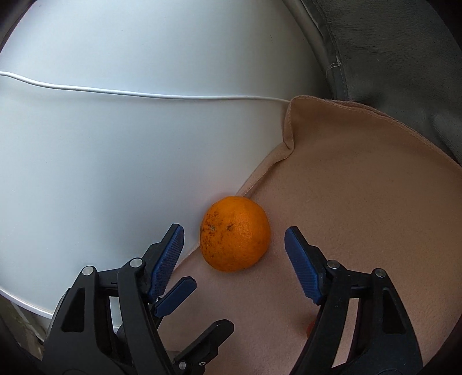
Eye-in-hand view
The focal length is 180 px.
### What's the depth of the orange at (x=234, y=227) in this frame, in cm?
14.1

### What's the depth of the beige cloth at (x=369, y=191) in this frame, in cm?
11.8

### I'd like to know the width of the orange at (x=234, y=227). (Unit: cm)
6.5

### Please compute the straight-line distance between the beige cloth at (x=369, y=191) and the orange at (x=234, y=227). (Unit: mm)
120

